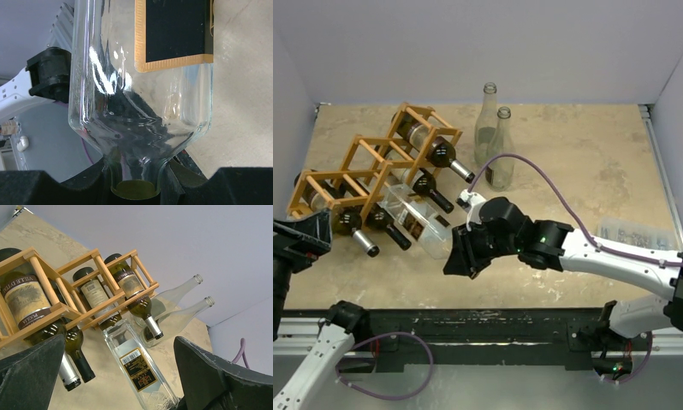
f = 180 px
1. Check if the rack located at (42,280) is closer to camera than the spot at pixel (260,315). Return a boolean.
True
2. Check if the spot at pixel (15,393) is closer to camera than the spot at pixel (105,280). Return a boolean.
True
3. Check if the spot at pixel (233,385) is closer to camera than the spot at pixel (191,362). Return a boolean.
True
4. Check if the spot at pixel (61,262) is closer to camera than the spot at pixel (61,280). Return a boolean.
False
